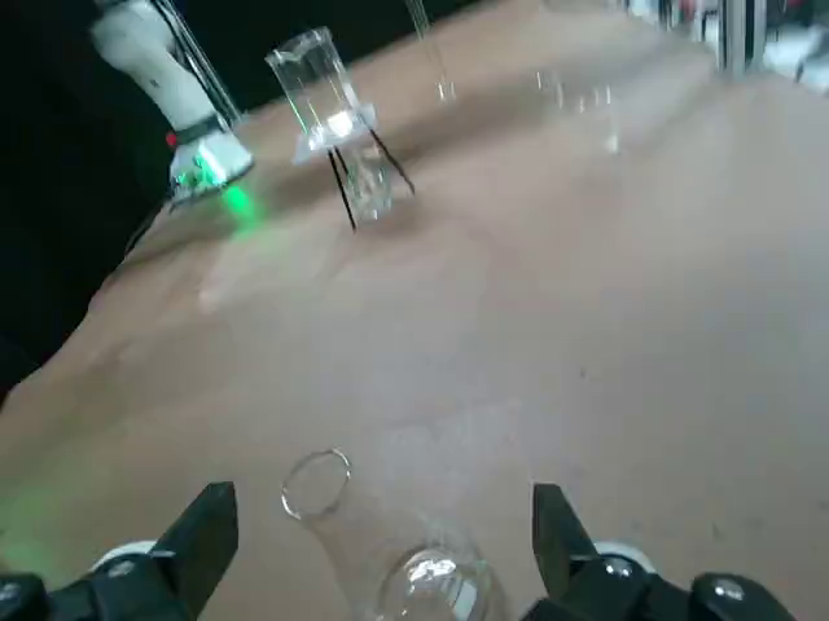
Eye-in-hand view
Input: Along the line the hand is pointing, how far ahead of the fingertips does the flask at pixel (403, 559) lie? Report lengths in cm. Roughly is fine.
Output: 17
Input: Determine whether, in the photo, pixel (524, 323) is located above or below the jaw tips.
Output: above
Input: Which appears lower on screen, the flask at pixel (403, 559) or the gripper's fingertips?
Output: the flask at pixel (403, 559)
